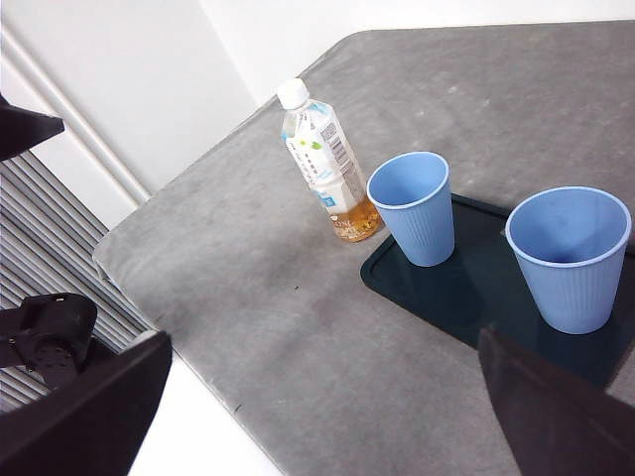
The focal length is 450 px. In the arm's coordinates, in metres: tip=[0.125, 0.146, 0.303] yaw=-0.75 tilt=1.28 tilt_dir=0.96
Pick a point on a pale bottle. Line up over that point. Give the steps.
Pale bottle: at (326, 164)
Where the gripper would land: below the image
Error right in the image: about -0.062 m
Error up in the image: about 0.355 m
Image right, in the arm's axes = (cos(yaw), sin(yaw)) = (cos(-0.75), sin(-0.75)) = (0.732, -0.682)
Image up, in the arm's axes = (-sin(yaw), cos(yaw)) = (0.682, 0.732)
Move = error right * image right + error up * image up = -0.062 * (0.732, -0.682) + 0.355 * (0.682, 0.732) = (0.197, 0.302) m
Goal = tip + move = (0.125, 0.146) + (0.197, 0.302) = (0.322, 0.448) m
Length of the move = sqrt(0.197^2 + 0.302^2) = 0.361 m
Lined up already (within 0.02 m)? 0.361 >= 0.02, so no
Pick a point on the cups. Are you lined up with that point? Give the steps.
Cups: at (414, 207)
Where the gripper would land: below the image
Error right in the image: about 0.016 m
Error up in the image: about 0.264 m
Image right, in the arm's axes = (cos(yaw), sin(yaw)) = (cos(-0.75), sin(-0.75)) = (0.732, -0.682)
Image up, in the arm's axes = (-sin(yaw), cos(yaw)) = (0.682, 0.732)
Move = error right * image right + error up * image up = 0.016 * (0.732, -0.682) + 0.264 * (0.682, 0.732) = (0.192, 0.182) m
Goal = tip + move = (0.125, 0.146) + (0.192, 0.182) = (0.317, 0.328) m
Length of the move = sqrt(0.192^2 + 0.182^2) = 0.265 m
Lined up (within 0.02 m)? 0.265 >= 0.02, so no
